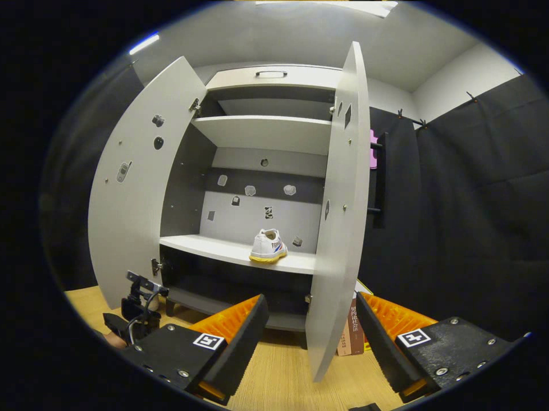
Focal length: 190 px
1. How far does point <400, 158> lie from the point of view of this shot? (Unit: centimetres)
about 84.5 cm
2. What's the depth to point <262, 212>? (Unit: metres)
about 0.744 m
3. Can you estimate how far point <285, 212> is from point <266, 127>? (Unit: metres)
about 0.378 m
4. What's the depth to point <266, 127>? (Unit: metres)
about 0.556 m
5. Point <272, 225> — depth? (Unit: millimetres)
about 733 mm
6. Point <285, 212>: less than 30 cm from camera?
no
